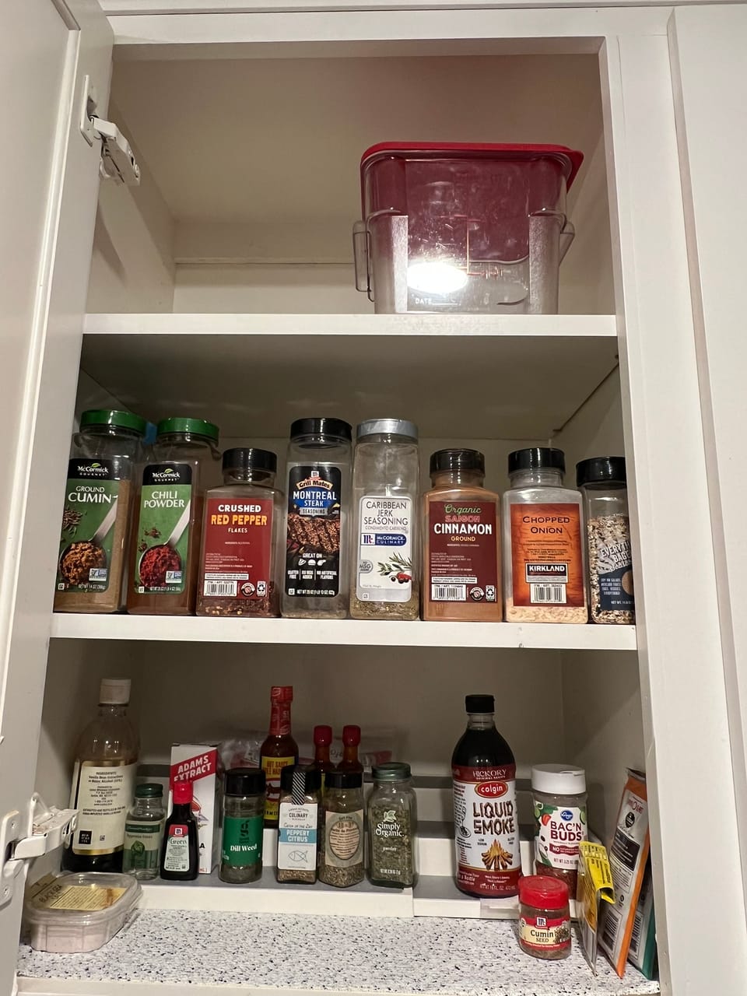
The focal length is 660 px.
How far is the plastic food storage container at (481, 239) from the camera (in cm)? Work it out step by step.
Endpoints: (352, 230), (574, 232)
True size ≈ 28.8 cm
Size in pixels = sqrt((574 - 352)^2 + (232 - 230)^2) = 222 px
Depth = focal length * true size / size in pixels = 660 * 28.8 / 222 = 85.6 cm
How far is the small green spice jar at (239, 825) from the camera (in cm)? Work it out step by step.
Endpoints: (246, 767), (239, 884)
True size ≈ 15.0 cm
Size in pixels = sqrt((246 - 239)^2 + (884 - 767)^2) = 117 px
Depth = focal length * true size / size in pixels = 660 * 15.0 / 117 = 84.6 cm
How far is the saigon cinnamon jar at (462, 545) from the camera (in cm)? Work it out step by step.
Endpoints: (462, 448), (462, 622)
True size ≈ 20.2 cm
Size in pixels = 622 - 448 = 174 px
Depth = focal length * true size / size in pixels = 660 * 20.2 / 174 = 76.6 cm
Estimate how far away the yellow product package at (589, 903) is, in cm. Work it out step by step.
Endpoints: (595, 842), (595, 973)
True size ≈ 13.8 cm
Size in pixels = 973 - 842 = 131 px
Depth = focal length * true size / size in pixels = 660 * 13.8 / 131 = 69.5 cm
